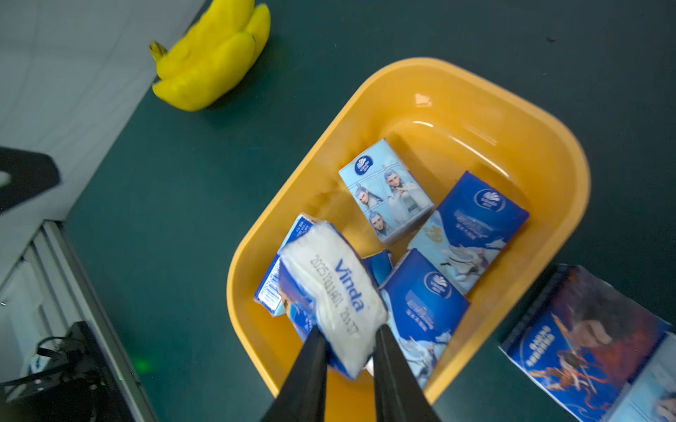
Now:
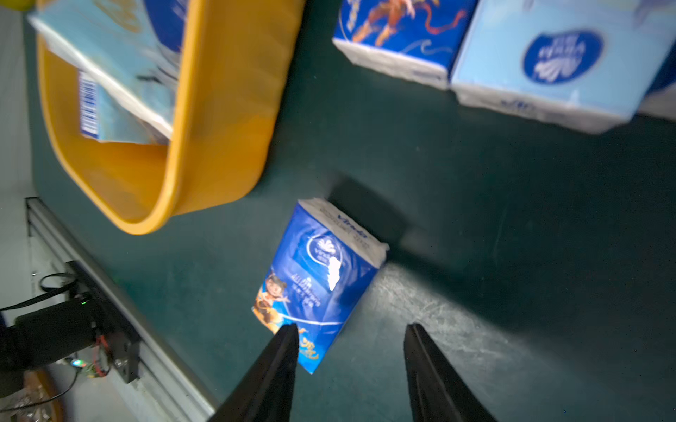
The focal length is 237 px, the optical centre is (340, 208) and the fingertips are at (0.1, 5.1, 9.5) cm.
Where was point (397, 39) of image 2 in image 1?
[563, 395]
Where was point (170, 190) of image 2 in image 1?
out of view
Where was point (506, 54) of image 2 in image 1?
out of view
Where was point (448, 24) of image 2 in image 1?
[598, 406]
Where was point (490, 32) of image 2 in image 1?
out of view
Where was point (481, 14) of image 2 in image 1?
[620, 414]
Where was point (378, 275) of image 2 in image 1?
out of view
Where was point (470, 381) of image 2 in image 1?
out of view
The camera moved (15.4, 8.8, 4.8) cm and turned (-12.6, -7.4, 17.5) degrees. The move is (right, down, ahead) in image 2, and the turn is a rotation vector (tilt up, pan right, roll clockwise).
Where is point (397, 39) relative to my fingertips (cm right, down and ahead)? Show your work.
Same point in image 1: (563, 395)
Lens distortion: small
With the camera's turn undone = (563, 395) rotated by (12.6, 7.4, -17.5) degrees = (639, 265)
Disparity in x = 639 - 397 = 242 px
Pixels from centre = 639 - 340 = 299 px
Depth = (focal length × move right - pixels from centre × move ahead) / disparity = (237 × 15.4 - 299 × 4.8) / 242 = (3649.8 - 1435.2) / 242 = 2214.6 / 242 = 9.2 cm
Right of the camera ≈ 2.2 cm
Down from the camera ≈ -6.1 cm
From the fingertips = (right, down, depth) - fingertips = (2.2, -6.1, 9.2) - (0.1, 5.1, 9.5) = (2.1, -11.2, -0.3) cm
Between the fingers? no
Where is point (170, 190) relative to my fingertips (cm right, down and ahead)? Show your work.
Same point in image 1: out of view, so can't triangulate
Depth by eye ≈ 10.4 cm
Right of the camera = (x - centre x) × depth / focal length = (170 - 340) × 10.4 / 237 = -7.5 cm
Down from the camera = (y - centre y) × depth / focal length = (190 - 208) × 10.4 / 237 = -0.8 cm
From the fingertips = (right, down, depth) - fingertips = (-7.5, -0.8, 10.4) - (0.1, 5.1, 9.5) = (-7.6, -5.9, 0.9) cm
Between the fingers? no
